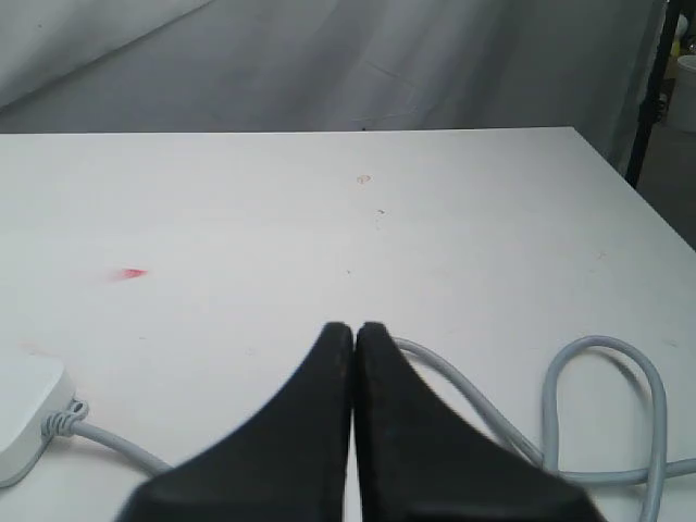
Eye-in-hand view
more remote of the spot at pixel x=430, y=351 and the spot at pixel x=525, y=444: The spot at pixel x=430, y=351
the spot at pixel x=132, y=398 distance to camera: 33.0 centimetres
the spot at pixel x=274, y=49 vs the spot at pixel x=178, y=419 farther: The spot at pixel x=274, y=49
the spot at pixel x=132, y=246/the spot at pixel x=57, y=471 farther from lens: The spot at pixel x=132, y=246
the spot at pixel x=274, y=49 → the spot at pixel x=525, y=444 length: 76.1 centimetres
